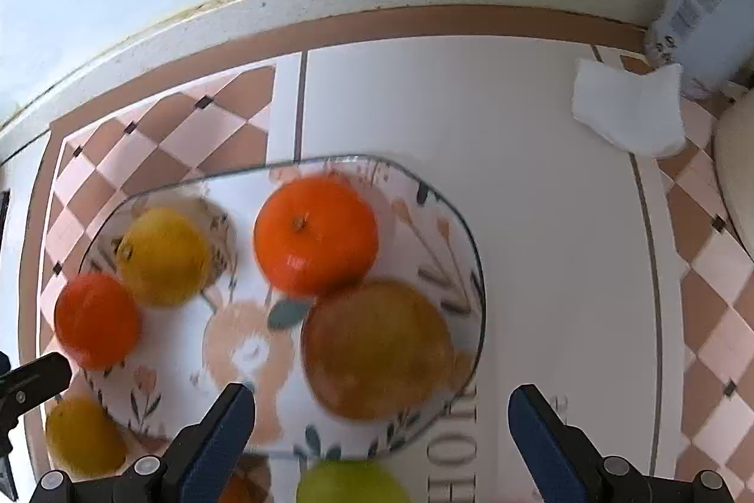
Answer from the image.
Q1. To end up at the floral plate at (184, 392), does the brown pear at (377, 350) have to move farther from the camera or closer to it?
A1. farther

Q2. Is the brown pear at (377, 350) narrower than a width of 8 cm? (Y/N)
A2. Y

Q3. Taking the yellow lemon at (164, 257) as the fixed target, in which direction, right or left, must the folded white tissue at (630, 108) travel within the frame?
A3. left

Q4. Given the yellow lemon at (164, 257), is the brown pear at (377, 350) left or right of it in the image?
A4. right

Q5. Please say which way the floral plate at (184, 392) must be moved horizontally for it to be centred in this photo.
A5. right

